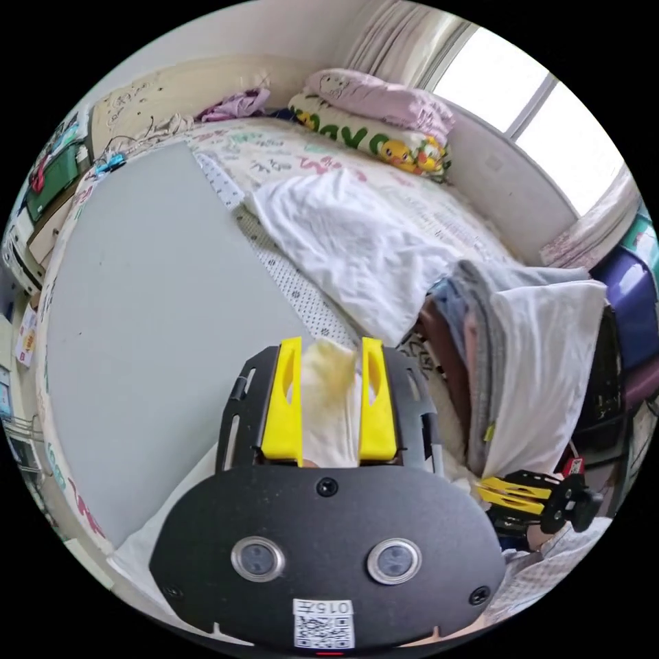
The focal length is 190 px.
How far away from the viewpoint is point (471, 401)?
0.735ft

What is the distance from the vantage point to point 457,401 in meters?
0.249

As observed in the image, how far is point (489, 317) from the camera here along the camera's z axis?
0.171 meters

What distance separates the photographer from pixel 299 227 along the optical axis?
262 millimetres

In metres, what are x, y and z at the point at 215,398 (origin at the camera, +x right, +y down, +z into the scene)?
(-0.113, 0.061, 0.160)

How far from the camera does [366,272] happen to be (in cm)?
25.4

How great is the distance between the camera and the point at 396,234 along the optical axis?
0.284 m

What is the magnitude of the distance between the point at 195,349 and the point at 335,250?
0.720ft

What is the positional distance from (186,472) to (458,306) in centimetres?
36.7

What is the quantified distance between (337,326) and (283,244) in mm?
141

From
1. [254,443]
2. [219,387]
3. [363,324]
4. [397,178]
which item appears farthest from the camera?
[397,178]

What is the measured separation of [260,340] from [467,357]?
26.2 cm

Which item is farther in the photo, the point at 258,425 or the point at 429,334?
the point at 429,334

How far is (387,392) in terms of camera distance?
8.2 cm

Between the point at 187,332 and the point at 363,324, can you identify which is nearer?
the point at 187,332

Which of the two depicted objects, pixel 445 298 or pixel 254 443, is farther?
pixel 445 298

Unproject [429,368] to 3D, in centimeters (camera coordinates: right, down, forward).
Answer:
(14.1, 5.0, 26.0)

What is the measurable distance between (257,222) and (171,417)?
29.2cm

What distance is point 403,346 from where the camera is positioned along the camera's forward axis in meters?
0.258

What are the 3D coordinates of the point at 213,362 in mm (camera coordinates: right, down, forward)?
(-120, 28, 171)

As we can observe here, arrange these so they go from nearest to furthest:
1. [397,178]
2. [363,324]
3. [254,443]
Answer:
[254,443] → [363,324] → [397,178]

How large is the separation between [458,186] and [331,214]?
4.215 feet

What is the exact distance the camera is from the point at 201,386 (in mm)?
160
